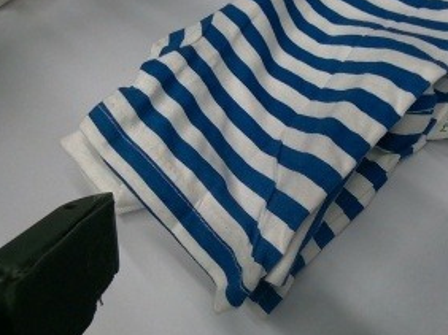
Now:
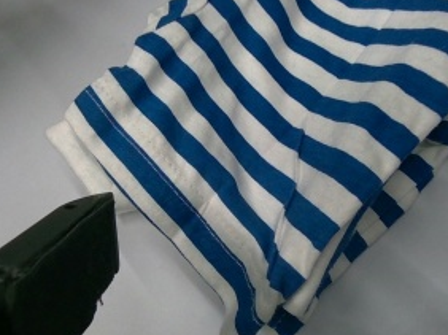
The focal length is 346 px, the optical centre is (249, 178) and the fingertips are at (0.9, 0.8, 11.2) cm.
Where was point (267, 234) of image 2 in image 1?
[251, 224]
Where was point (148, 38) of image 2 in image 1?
[152, 64]
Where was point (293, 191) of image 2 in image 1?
[272, 188]
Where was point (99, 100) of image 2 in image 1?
[110, 114]
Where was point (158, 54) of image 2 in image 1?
[160, 77]
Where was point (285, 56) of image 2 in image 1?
[266, 81]
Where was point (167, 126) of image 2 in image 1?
[168, 136]
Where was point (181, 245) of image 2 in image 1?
[179, 235]
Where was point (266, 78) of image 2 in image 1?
[250, 99]
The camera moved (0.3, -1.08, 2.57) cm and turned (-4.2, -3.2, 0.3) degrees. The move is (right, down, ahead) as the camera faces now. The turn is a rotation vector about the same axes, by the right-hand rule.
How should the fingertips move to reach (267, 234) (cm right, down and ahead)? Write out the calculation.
Same point in image 1: (251, 224)
Lens distortion: small
With the camera's turn undone = (251, 224) rotated by (4.2, 3.2, -0.3) degrees = (270, 198)
Shift in y = 198 − 234 = -36 px
Pixels from centre = 198 − 178 = 20 px
Depth = (focal length × move down − pixels from centre × move ahead) / shift = (346 × (-1.08) − 20 × 2.57) / (-36) = (-373.68 − 51.4) / (-36) = -425.08 / (-36) = 11.8 cm
Right of the camera = (x − centre x) × depth / focal length = (267 − 249) × 11.8 / 346 = 0.6 cm
Down from the camera = (y − centre y) × depth / focal length = (234 − 178) × 11.8 / 346 = 1.9 cm
Offset = (right, down, depth) − fingertips = (0.6, 1.9, 11.8) − (0.9, 0.8, 11.2) = (-0.3, 1.1, 0.6) cm
Is that point where the fingertips would close? maybe
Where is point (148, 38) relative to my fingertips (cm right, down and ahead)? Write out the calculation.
Same point in image 1: (152, 64)
Lens distortion: small
With the camera's turn undone = (152, 64) rotated by (4.2, 3.2, -0.3) degrees = (170, 37)
Shift in x = 170 − 148 = 22 px
Pixels from centre = 170 − 249 = -79 px
Depth = (focal length × move right − pixels from centre × move ahead) / shift = (346 × 0.3 − (-79) × 2.57) / 22 = (103.8 − (-203.03)) / 22 = 306.83 / 22 = 13.9 cm
Right of the camera = (x − centre x) × depth / focal length = (148 − 249) × 13.9 / 346 = -4.1 cm
Down from the camera = (y − centre y) × depth / focal length = (38 − 178) × 13.9 / 346 = -5.6 cm
Offset = (right, down, depth) − fingertips = (-4.1, -5.6, 13.9) − (0.9, 0.8, 11.2) = (-5.0, -6.4, 2.7) cm
Is that point where the fingertips would close? no
